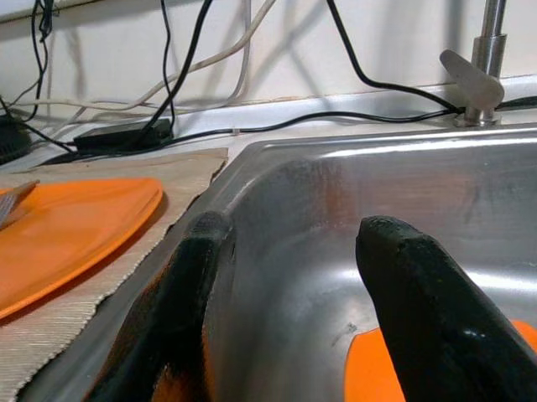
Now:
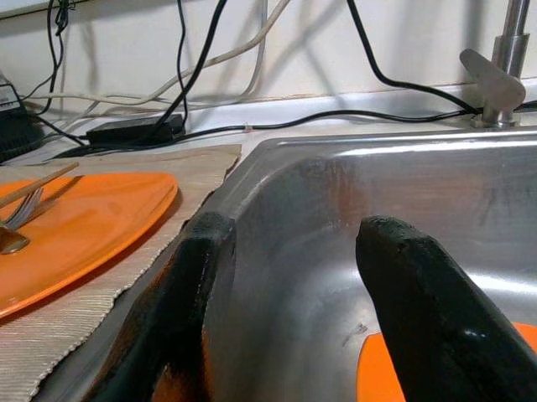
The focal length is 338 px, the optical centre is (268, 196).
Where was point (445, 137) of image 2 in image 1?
[429, 137]
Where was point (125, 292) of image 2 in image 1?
[108, 298]
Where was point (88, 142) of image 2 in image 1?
[76, 149]
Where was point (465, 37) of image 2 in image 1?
[445, 38]
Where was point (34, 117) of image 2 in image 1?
[21, 124]
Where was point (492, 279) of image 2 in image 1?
[479, 275]
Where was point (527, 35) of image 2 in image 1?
[504, 36]
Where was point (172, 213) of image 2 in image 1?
[157, 219]
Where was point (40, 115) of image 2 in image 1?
[27, 122]
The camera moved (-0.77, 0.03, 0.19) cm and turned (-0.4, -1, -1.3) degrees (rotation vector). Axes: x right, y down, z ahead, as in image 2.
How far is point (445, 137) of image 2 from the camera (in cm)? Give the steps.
In image 1: (429, 137)
Lens distortion: small
With the camera's turn undone = (429, 137) rotated by (0.4, 1, 1.3) degrees = (438, 138)
Parallax in x = 438 − 445 = -7 px, too small to triangulate
Depth ≈ 35.8 cm
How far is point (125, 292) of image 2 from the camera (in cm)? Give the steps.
In image 1: (108, 298)
Lens distortion: small
With the camera's turn undone = (108, 298) rotated by (0.4, 1, 1.3) degrees = (113, 291)
Parallax in x = 113 − 125 = -12 px
Pixels from centre = 113 − 268 = -155 px
Depth = (focal length × move right − pixels from centre × move ahead) / parallax = (338 × (-0.77) − (-155) × 0.19) / (-12) = (-260.26 − (-29.45)) / (-12) = -230.81 / (-12) = 19.2 cm
